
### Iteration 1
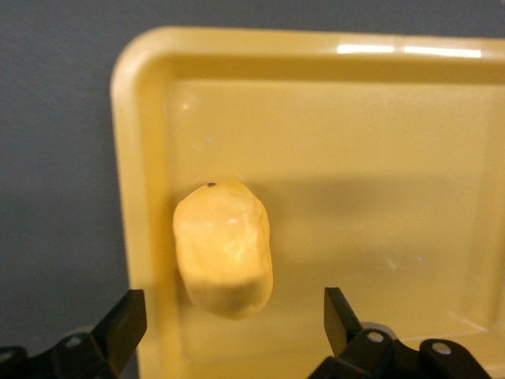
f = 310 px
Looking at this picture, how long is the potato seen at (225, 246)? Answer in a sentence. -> I make the potato seen at (225, 246) about 8.2 cm.

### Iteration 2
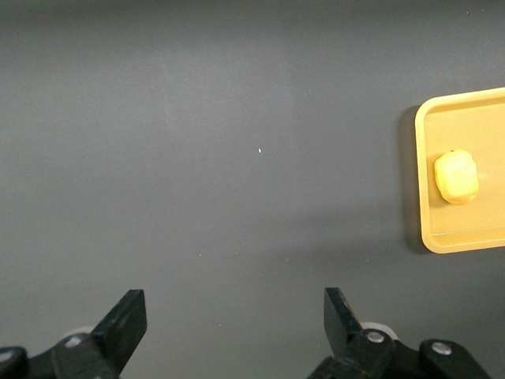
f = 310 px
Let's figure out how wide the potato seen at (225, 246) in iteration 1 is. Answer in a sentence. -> It measures about 5.7 cm.
